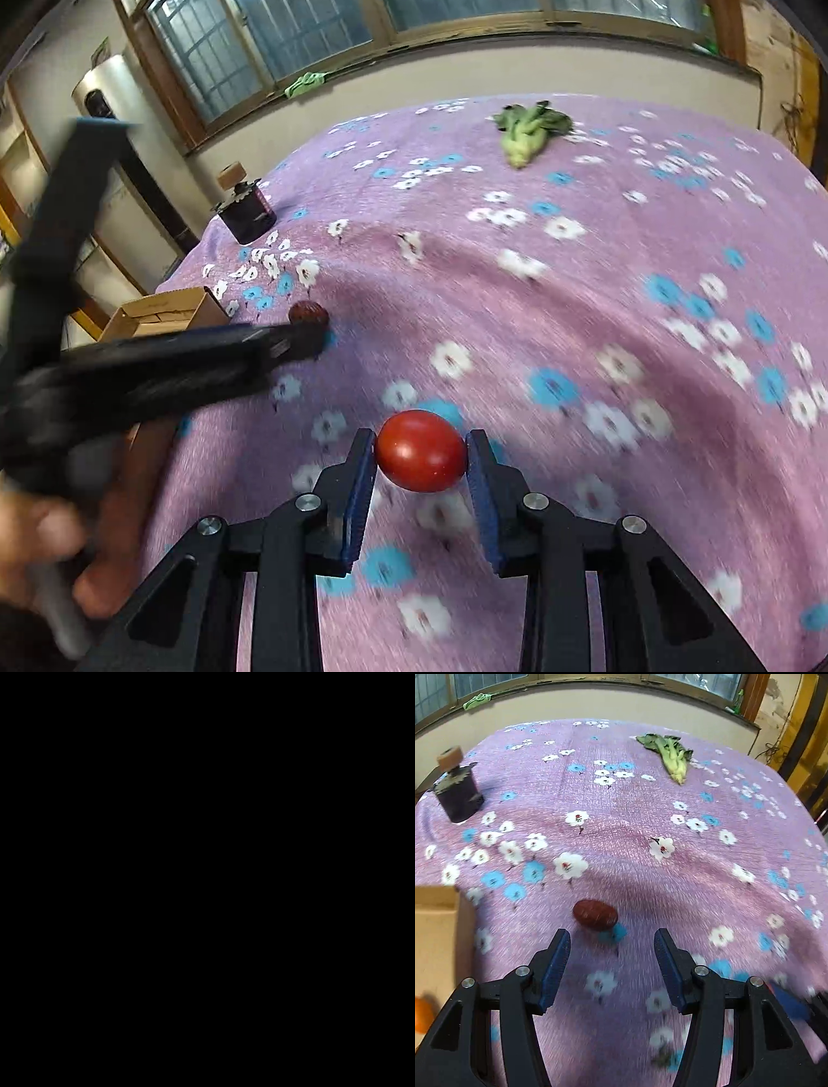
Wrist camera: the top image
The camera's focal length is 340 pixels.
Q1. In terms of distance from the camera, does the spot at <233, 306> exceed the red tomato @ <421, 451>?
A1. Yes

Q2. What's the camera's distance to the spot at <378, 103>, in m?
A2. 1.095 m

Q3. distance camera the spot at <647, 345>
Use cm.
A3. 11.9 cm

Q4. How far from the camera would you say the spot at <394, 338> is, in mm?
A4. 188 mm

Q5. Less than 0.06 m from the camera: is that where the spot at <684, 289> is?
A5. No

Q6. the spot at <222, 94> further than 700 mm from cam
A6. Yes

